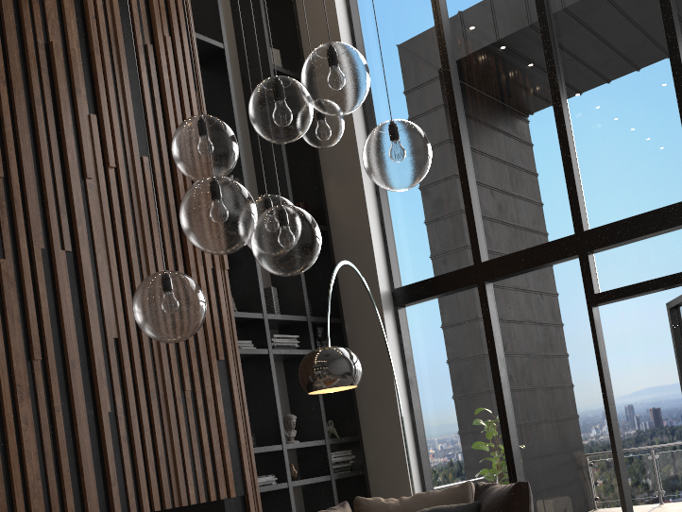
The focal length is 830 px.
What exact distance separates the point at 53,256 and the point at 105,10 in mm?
1837

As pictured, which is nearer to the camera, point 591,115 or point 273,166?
point 591,115

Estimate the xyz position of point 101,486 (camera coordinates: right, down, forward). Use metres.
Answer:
(-1.41, 1.34, 4.73)

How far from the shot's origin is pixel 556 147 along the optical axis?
641cm

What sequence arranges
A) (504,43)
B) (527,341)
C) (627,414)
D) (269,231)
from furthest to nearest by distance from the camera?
(627,414) > (504,43) > (527,341) > (269,231)

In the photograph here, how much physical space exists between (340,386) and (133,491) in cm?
173

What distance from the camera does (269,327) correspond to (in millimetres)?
6825

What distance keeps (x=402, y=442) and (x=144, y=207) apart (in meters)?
2.78

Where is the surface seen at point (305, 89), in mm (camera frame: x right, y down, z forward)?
(-100, -466, 2492)

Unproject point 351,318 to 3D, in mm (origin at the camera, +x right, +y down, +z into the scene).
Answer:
(93, 540, 7139)

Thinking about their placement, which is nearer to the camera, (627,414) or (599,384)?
(599,384)

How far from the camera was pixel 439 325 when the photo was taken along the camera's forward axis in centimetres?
689

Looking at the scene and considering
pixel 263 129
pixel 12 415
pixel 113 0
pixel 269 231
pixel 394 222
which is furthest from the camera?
pixel 394 222

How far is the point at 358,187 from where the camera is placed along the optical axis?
7.23 meters

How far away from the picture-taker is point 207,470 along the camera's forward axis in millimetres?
5340

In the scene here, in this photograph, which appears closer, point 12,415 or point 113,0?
point 12,415

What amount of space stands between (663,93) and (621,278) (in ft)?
4.18

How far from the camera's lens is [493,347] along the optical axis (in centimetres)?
643

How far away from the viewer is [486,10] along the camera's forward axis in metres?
6.93

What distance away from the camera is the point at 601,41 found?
6.29 m

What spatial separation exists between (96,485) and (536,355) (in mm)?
3386

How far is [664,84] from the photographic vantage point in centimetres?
595

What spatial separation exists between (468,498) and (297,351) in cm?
217
